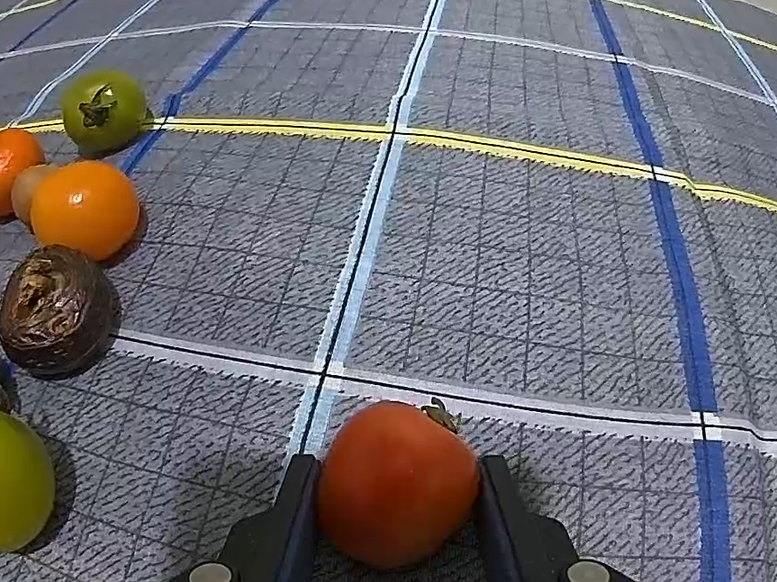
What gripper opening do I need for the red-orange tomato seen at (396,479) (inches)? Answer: 1.2
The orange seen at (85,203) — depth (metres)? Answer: 0.151
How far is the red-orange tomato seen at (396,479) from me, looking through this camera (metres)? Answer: 0.100
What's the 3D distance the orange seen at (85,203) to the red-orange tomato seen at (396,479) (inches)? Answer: 5.1
